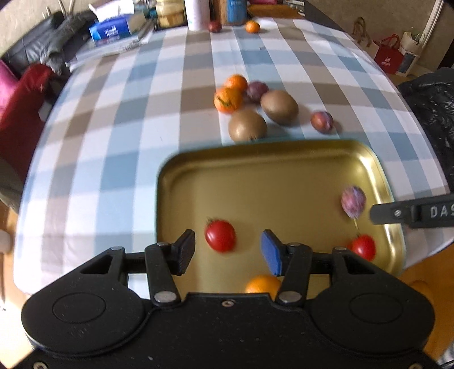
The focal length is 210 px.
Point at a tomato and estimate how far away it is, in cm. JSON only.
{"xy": [220, 235], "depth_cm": 22.0}
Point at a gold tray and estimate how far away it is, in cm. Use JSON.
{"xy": [272, 158], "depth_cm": 28.6}
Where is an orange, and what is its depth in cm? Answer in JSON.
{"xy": [262, 283], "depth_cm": 19.6}
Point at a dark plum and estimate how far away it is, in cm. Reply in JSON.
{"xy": [214, 26], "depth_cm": 43.6}
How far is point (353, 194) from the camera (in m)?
0.235
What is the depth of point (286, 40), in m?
0.440
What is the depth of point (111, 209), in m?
0.265
